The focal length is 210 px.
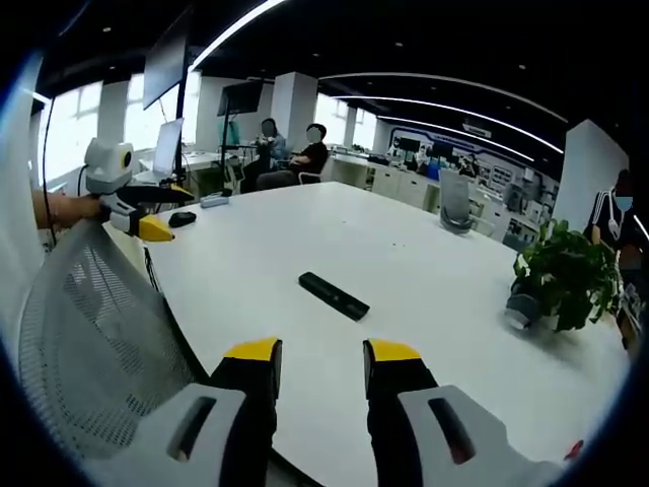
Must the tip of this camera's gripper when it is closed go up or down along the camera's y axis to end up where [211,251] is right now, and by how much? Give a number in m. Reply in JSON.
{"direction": "up", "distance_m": 0.038}

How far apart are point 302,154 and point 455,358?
100.60 inches

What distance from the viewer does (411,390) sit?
64 millimetres

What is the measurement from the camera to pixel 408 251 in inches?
24.30

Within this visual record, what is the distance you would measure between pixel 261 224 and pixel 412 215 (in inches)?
27.02

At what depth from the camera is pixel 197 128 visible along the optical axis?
3.37 meters

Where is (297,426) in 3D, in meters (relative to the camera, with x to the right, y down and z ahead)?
(-0.029, 0.214, 0.182)

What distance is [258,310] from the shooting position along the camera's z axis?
1.139ft

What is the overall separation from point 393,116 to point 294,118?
9.646ft

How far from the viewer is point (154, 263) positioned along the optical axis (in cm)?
40.6

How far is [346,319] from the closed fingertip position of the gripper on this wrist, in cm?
24.4

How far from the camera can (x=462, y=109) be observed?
304.1cm

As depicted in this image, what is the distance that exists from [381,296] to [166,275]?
0.47 meters

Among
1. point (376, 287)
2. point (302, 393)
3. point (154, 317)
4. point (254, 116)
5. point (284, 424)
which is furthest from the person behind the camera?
point (254, 116)

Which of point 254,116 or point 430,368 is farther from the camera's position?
point 254,116

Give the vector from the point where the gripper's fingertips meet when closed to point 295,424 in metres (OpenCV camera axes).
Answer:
(-0.043, 0.157, 0.056)

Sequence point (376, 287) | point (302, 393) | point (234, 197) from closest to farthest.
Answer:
point (302, 393) < point (376, 287) < point (234, 197)

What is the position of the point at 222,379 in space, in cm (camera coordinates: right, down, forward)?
(-4.2, 5.7, 6.9)

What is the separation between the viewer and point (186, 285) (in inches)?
14.45

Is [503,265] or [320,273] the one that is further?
[503,265]

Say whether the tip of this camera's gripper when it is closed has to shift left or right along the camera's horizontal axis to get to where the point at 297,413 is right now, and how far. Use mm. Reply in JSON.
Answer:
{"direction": "left", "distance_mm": 42}

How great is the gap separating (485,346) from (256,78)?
539.3 centimetres

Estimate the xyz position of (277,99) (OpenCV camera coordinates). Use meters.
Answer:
(-0.919, -2.933, 3.556)

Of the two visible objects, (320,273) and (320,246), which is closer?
(320,273)

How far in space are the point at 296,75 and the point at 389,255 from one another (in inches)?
167.65

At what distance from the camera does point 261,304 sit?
0.36 meters

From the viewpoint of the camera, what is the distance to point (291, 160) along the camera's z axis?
7.825 feet
